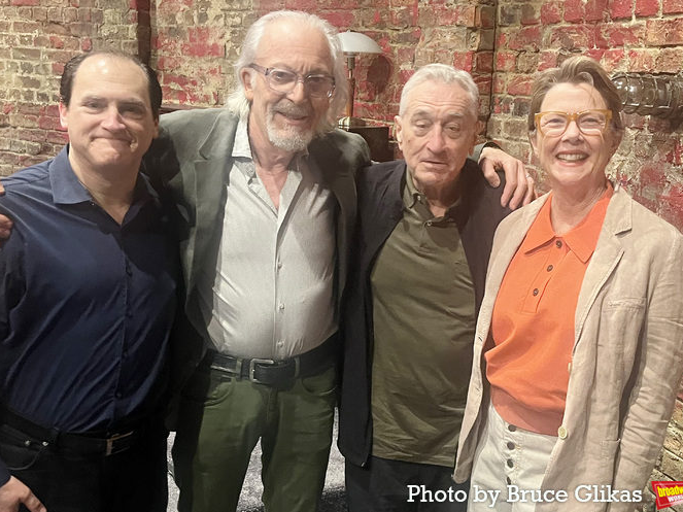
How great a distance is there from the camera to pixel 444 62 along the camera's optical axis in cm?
359

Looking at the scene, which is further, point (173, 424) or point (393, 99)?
point (393, 99)

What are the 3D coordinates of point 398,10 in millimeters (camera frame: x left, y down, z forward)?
(-338, -1461, 3881)

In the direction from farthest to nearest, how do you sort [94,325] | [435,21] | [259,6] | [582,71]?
[259,6], [435,21], [94,325], [582,71]

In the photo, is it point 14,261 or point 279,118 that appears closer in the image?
point 14,261

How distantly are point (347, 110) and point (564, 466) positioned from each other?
2.99m

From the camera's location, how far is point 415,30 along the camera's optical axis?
3.79 m

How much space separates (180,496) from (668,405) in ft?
4.51

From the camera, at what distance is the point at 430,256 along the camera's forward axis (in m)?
1.73

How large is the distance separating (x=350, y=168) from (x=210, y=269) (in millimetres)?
504

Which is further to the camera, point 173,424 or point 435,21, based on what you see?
point 435,21

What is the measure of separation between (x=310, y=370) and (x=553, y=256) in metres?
0.81

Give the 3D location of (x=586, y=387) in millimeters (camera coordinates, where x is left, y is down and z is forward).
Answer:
(-495, 266, 1314)

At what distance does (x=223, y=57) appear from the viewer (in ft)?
15.5

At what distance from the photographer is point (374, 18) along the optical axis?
4.04m

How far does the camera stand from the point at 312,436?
1950 millimetres

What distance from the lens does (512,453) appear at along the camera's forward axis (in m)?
1.47

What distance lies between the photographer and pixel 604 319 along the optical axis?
1.29m

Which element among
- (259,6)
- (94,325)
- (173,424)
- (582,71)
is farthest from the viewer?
(259,6)

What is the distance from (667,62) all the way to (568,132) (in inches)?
50.6

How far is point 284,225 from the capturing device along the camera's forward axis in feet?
5.93

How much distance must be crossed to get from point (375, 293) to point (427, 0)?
244cm

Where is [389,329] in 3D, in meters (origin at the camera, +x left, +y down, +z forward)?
(-0.13, 0.20, 1.79)
